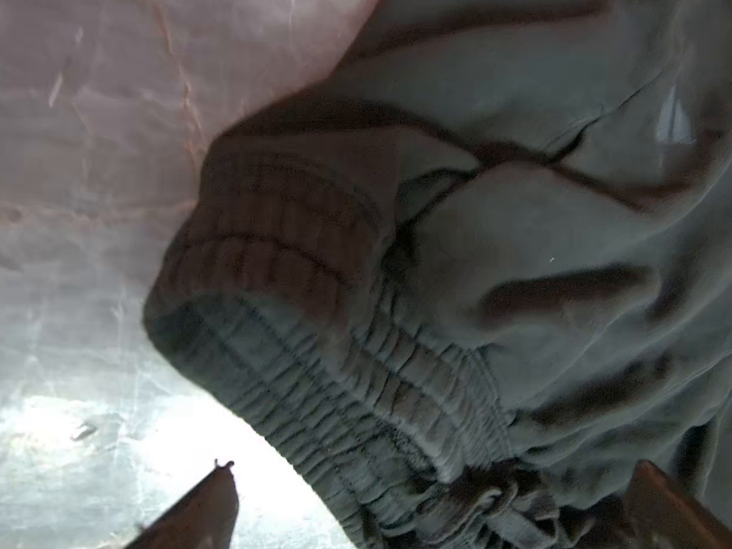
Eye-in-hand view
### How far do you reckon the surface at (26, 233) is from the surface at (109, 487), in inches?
3.5 in.

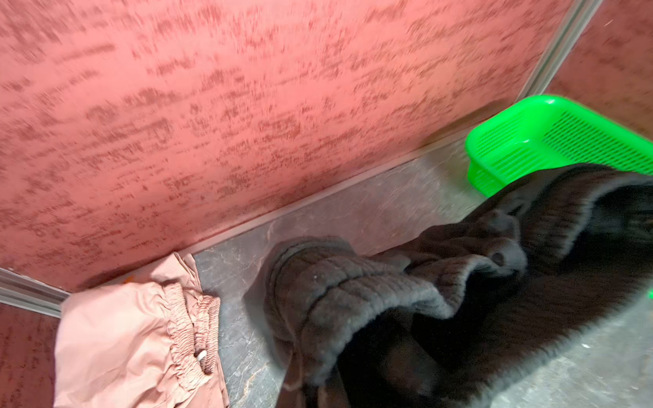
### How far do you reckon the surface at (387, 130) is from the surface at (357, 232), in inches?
8.8 in.

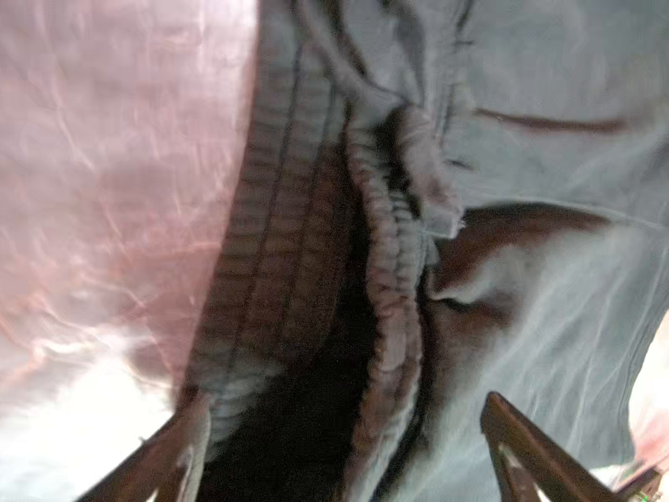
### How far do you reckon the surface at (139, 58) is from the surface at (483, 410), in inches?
6.2 in.

